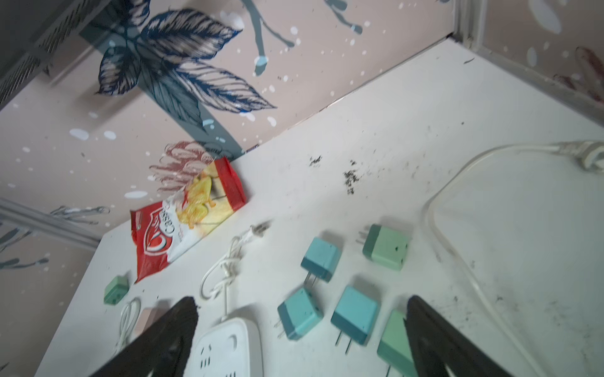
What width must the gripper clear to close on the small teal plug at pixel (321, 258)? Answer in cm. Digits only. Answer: 4.4
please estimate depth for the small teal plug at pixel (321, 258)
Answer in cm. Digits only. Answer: 28.7
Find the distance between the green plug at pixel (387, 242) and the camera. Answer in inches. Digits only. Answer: 10.2
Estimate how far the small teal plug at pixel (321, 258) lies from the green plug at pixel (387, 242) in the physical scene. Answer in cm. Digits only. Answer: 8.6
